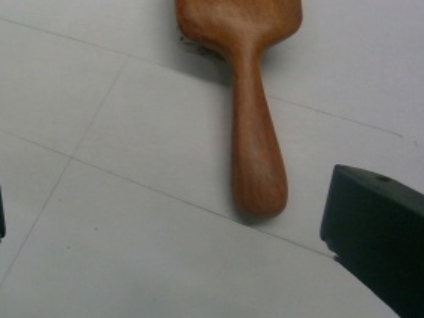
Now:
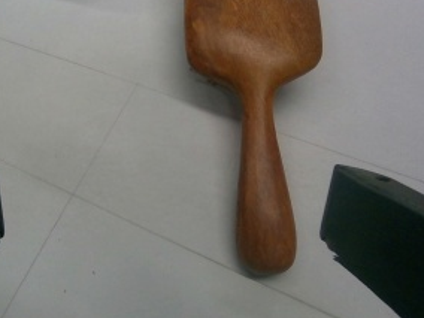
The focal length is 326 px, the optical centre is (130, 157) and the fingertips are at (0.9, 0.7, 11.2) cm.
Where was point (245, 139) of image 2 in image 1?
[236, 98]
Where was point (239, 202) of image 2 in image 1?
[233, 154]
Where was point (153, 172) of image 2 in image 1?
[148, 134]
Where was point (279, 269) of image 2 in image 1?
[273, 212]
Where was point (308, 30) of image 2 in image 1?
out of view
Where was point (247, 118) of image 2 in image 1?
[237, 77]
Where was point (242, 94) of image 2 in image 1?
[231, 56]
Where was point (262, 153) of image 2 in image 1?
[251, 107]
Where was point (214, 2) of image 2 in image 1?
out of view
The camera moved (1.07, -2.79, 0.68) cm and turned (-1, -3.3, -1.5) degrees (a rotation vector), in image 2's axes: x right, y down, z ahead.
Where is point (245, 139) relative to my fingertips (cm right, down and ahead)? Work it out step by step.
Same point in image 1: (236, 98)
Lens distortion: small
Without the rotation = (236, 98) rotated by (1, 3.3, 1.5) degrees = (259, 94)
Shift in y = 94 - 139 = -45 px
Pixels from centre = 94 - 157 = -63 px
Depth = (focal length * move down - pixels from centre * move ahead) / shift = (326 * (-2.79) - (-63) * 0.68) / (-45) = (-909.54 - (-42.84)) / (-45) = -866.7 / (-45) = 19.3 cm
Right of the camera = (x - centre x) * depth / focal length = (245 - 130) * 19.3 / 326 = 6.8 cm
Down from the camera = (y - centre y) * depth / focal length = (139 - 157) * 19.3 / 326 = -1.1 cm
Offset = (right, down, depth) - fingertips = (6.8, -1.1, 19.3) - (0.9, 0.7, 11.2) = (5.9, -1.8, 8.1) cm
Would the fingertips close on that exact spot? no
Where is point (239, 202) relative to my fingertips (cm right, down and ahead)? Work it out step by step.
Same point in image 1: (233, 154)
Lens distortion: small
Without the rotation = (233, 154) rotated by (1, 3.3, 1.5) degrees = (254, 151)
Shift in y = 151 - 202 = -51 px
Pixels from centre = 151 - 157 = -6 px
Depth = (focal length * move down - pixels from centre * move ahead) / shift = (326 * (-2.79) - (-6) * 0.68) / (-51) = (-909.54 - (-4.08)) / (-51) = -905.46 / (-51) = 17.8 cm
Right of the camera = (x - centre x) * depth / focal length = (239 - 130) * 17.8 / 326 = 6.0 cm
Down from the camera = (y - centre y) * depth / focal length = (202 - 157) * 17.8 / 326 = 2.5 cm
Offset = (right, down, depth) - fingertips = (6.0, 2.5, 17.8) - (0.9, 0.7, 11.2) = (5.1, 1.8, 6.6) cm
Would the fingertips close on that exact spot? no
